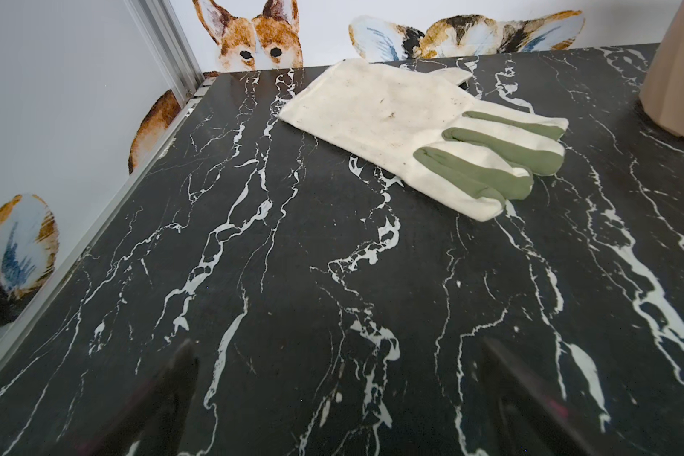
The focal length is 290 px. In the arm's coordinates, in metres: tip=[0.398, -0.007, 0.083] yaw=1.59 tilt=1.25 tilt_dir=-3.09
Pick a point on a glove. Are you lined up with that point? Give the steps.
Glove: pixel (468, 149)
Where the gripper would land if lowered straight down: (356, 405)
Gap right in the picture ~ 0.102 m
Gap up in the picture ~ 0.165 m
Picture right, in the arm's axes = (cos(yaw), sin(yaw)) = (cos(1.59), sin(1.59)) = (-0.019, 1.000)
Picture up, in the arm's axes = (-sin(yaw), cos(yaw)) = (-1.000, -0.019)
Move = gap right * picture right + gap up * picture up = 0.102 * (-0.019, 1.000) + 0.165 * (-1.000, -0.019) = (-0.167, 0.099) m
New position = tip + move = (0.398, -0.007) + (-0.167, 0.099) = (0.231, 0.092) m
Distance to move = sqrt((-0.167)**2 + 0.099**2) = 0.194 m
Lined up (within 0.02 m)? 0.194 >= 0.02, so no
